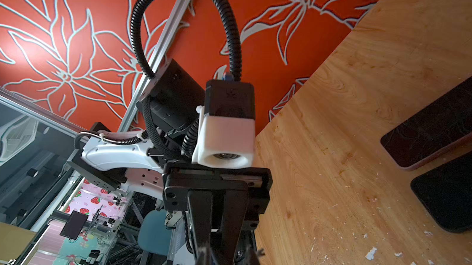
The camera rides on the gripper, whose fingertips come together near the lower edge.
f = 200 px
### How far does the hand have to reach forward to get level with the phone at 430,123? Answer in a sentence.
Along the gripper's pointing direction, the phone at 430,123 lies ahead of the fingertips by 0.216m.

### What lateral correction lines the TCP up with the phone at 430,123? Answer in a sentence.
The TCP must translate sideways to align with the phone at 430,123, by 0.308m right.

